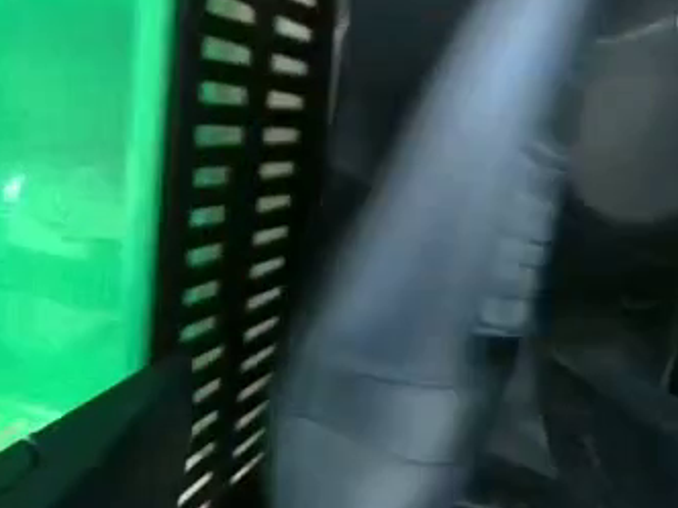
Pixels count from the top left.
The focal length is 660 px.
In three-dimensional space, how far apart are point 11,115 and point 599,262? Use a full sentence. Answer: The 3D distance between point 11,115 and point 599,262 comes to 144 mm.
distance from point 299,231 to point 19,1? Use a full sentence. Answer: A string stretched from point 299,231 to point 19,1 would measure 89 mm.
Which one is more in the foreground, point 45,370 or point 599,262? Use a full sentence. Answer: Depth-wise, of point 45,370 and point 599,262, the nearer is point 599,262.
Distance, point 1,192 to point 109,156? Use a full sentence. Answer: From point 1,192 to point 109,156 it is 34 mm.
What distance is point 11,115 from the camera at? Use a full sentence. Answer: From the look of it, point 11,115 is 165 mm from the camera.
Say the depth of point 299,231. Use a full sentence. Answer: The distance from the camera to point 299,231 comes out to 148 mm.
